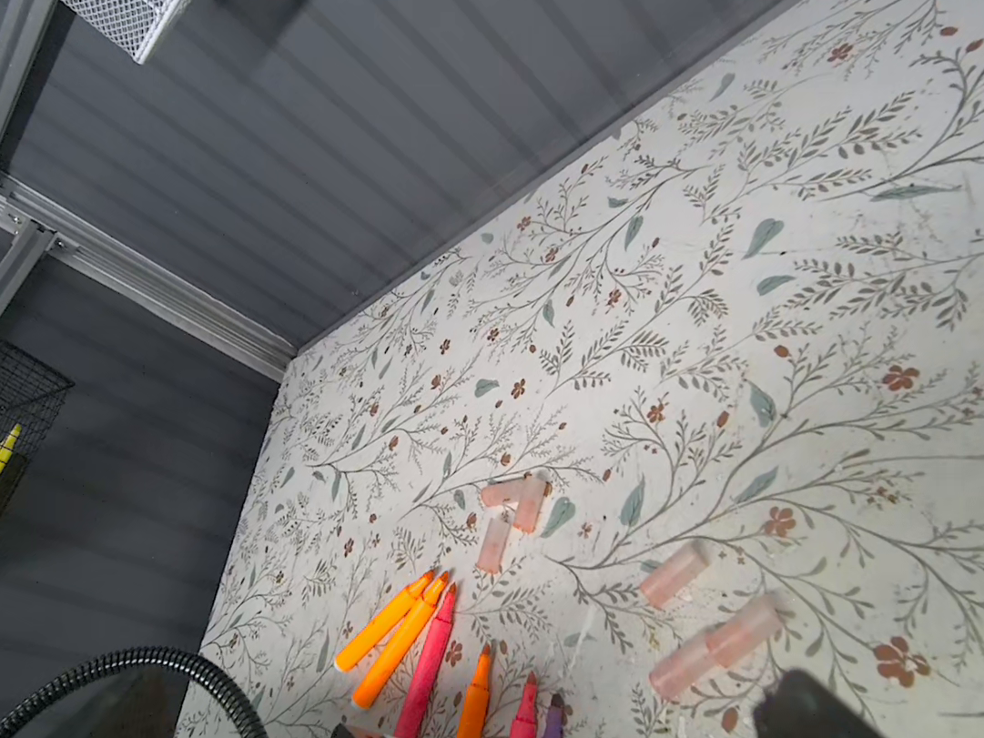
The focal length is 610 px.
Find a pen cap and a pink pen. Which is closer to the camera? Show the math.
Pen cap: at (684, 567), depth ≈ 33.8 cm
Pink pen: at (417, 703), depth ≈ 43.2 cm
Depths: 33.8 < 43.2
Closer: pen cap
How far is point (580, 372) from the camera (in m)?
0.477
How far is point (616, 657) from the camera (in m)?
0.351
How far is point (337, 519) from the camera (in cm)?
64.5
